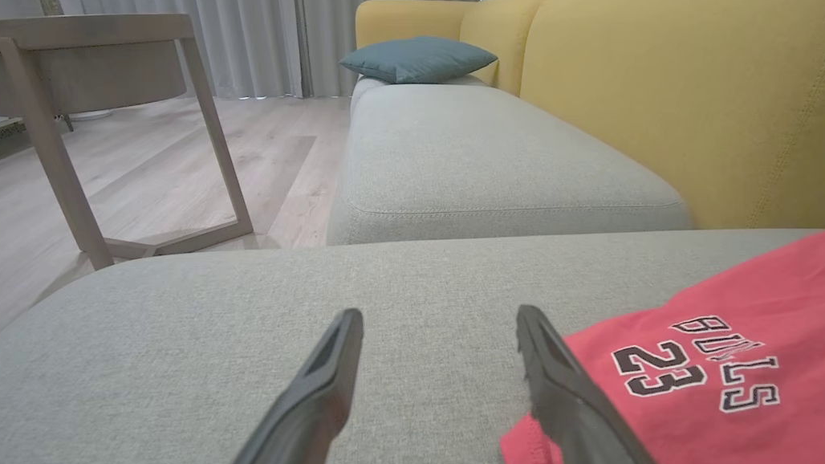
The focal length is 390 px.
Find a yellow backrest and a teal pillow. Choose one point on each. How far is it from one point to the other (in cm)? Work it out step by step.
Yellow backrest: pixel (760, 84), depth ≈ 51.8 cm
Teal pillow: pixel (421, 60), depth ≈ 145.3 cm
Gap across the image ≈ 75.6 cm
Depth gap = 145.3 − 51.8 = 93.5 cm
Straight-line distance = √(gap across the image² + depth gap²) = √(75.6² + 93.5²) = 120.2 cm
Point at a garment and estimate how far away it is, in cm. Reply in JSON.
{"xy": [774, 381], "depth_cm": 16.1}
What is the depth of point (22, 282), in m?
0.937
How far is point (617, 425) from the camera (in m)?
0.070
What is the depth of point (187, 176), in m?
1.594
